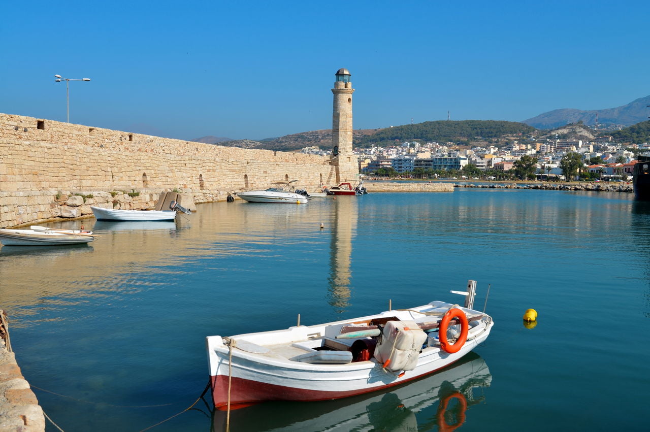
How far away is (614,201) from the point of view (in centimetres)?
4138

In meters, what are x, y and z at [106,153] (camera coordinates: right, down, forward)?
(-8.19, -2.34, 20.77)

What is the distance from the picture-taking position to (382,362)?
5383 millimetres

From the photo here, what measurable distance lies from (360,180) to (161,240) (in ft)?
116

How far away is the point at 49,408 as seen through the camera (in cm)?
493

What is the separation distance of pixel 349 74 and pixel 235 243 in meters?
32.5

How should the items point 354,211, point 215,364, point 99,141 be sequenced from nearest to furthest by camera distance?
point 215,364 < point 99,141 < point 354,211

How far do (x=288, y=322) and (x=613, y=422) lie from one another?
159 inches

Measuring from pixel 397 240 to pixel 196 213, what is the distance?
993cm

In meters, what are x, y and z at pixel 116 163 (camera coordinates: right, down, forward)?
(-8.03, -2.02, 21.36)

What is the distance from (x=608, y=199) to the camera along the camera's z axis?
146ft

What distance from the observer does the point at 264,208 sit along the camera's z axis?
26531 millimetres

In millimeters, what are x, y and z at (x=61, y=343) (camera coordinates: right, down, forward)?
(-3074, 1488, 6473)

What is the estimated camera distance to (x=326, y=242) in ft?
50.0

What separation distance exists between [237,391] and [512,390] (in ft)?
9.29

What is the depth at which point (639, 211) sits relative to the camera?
3089 centimetres

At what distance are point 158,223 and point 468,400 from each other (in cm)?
1536

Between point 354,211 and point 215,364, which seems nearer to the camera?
point 215,364

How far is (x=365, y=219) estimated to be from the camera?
2291 cm

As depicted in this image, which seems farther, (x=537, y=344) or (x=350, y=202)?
(x=350, y=202)

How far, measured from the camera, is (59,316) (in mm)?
7480

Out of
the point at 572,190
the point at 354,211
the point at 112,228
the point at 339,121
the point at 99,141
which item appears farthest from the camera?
the point at 572,190
